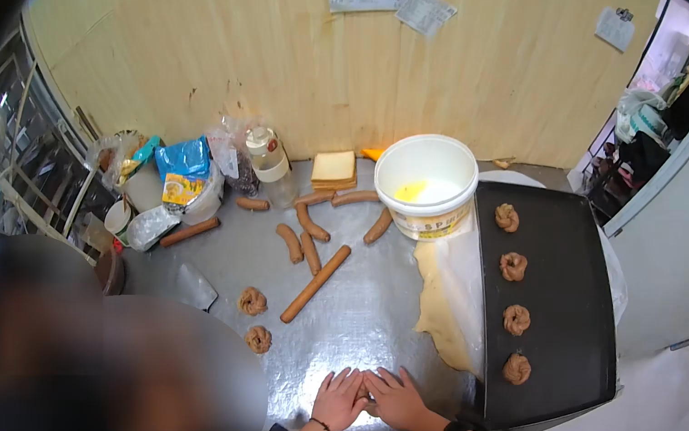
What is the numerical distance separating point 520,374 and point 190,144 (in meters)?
1.093

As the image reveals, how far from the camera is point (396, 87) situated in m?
0.649

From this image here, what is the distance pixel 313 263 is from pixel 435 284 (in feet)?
0.979

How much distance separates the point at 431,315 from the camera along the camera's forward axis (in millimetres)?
584

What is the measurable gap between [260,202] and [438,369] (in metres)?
0.652

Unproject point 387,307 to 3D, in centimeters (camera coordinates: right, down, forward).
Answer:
(9.8, 21.3, 61.8)

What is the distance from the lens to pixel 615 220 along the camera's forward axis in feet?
4.226

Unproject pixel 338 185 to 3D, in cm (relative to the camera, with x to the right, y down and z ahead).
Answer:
(-1.8, -8.5, 79.9)

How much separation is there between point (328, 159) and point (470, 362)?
0.679 m

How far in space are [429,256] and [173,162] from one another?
81.1 cm

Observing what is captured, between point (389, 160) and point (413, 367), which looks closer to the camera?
point (413, 367)

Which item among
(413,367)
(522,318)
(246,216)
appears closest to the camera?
(522,318)

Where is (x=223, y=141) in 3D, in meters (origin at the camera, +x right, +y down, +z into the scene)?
(-0.353, -0.218, 0.742)

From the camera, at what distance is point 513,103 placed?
632 millimetres

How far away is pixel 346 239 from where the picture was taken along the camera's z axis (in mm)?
721

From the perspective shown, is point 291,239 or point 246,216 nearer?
point 291,239

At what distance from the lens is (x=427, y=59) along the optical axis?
57.0cm

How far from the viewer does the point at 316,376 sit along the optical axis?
55.1 cm

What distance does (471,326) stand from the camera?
51.9cm

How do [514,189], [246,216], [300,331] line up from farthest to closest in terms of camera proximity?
[246,216]
[514,189]
[300,331]

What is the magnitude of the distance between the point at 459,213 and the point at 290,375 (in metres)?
0.539

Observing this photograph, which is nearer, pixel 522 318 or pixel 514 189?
pixel 522 318

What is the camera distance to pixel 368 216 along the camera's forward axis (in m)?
0.753
